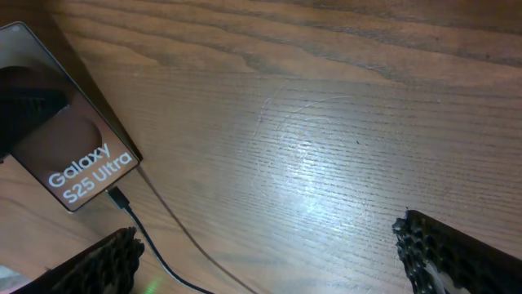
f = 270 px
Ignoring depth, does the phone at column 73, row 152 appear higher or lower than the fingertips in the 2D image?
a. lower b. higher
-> b
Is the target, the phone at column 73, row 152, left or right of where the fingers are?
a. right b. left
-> b
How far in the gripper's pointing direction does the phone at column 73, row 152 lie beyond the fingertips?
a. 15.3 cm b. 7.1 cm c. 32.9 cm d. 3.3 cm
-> a
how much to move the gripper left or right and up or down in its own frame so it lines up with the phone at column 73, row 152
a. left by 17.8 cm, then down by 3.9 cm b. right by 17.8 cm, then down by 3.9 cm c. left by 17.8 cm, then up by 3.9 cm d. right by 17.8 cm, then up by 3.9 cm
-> a
